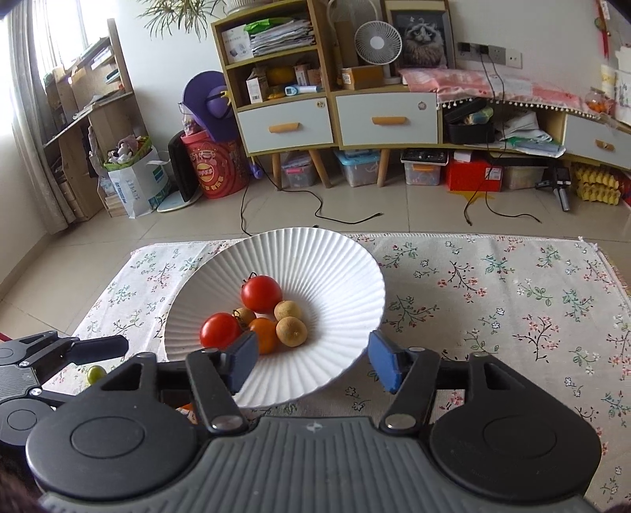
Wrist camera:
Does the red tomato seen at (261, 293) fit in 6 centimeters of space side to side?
yep
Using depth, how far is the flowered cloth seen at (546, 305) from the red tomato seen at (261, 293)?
about 29.8 centimeters
